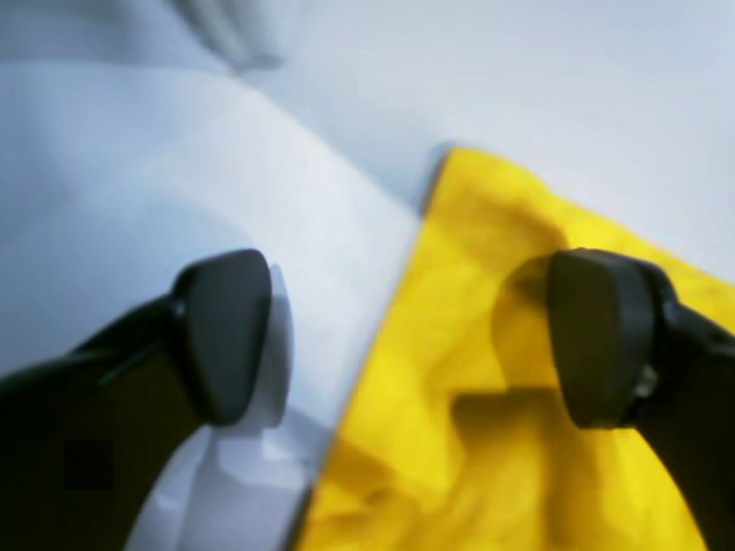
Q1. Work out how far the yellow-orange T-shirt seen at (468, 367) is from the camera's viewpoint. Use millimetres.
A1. About 115 millimetres from the camera.

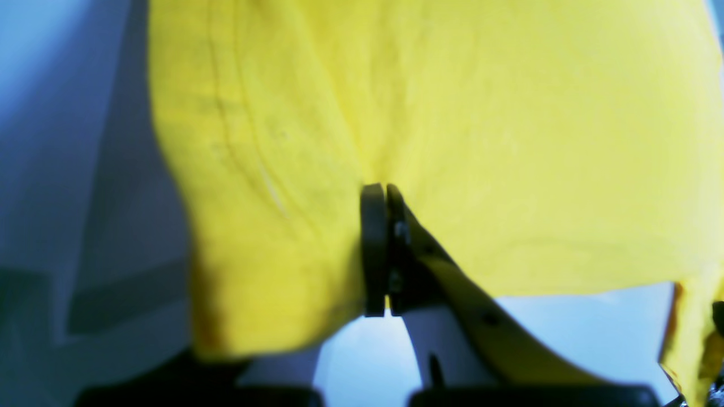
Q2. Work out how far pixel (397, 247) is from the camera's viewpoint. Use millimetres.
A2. About 96 millimetres from the camera.

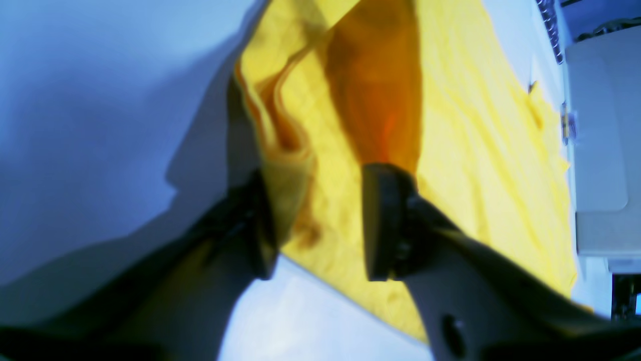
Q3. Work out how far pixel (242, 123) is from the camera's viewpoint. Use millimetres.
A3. About 112 millimetres from the camera.

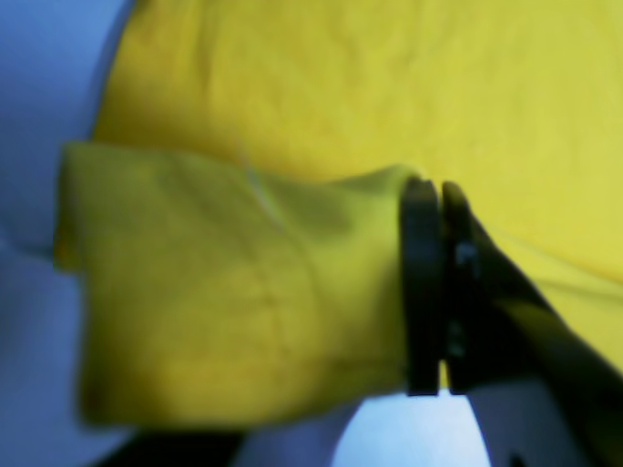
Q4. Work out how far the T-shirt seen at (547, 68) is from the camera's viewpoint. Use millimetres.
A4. About 241 millimetres from the camera.

